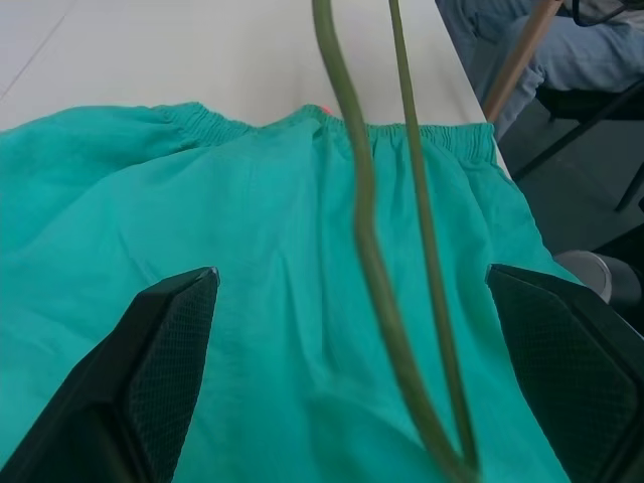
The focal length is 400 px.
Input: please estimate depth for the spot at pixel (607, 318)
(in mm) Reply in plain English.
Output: Approximately 69 millimetres.
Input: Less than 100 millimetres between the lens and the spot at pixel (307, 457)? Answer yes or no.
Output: no
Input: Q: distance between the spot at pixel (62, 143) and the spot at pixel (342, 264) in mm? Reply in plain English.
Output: 167 millimetres
